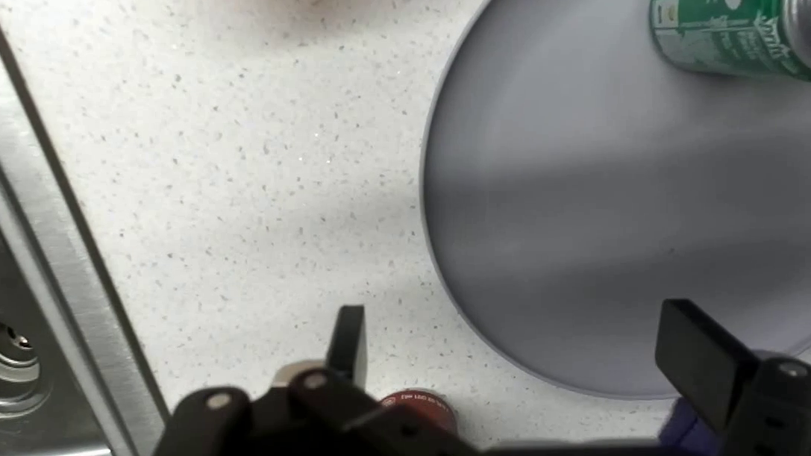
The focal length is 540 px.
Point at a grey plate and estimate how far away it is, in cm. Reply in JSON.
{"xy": [635, 181], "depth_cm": 28.6}
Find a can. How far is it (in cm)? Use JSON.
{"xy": [808, 39], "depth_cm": 16.5}
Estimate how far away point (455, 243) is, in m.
0.292
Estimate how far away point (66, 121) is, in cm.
27.4
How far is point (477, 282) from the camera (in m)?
0.301
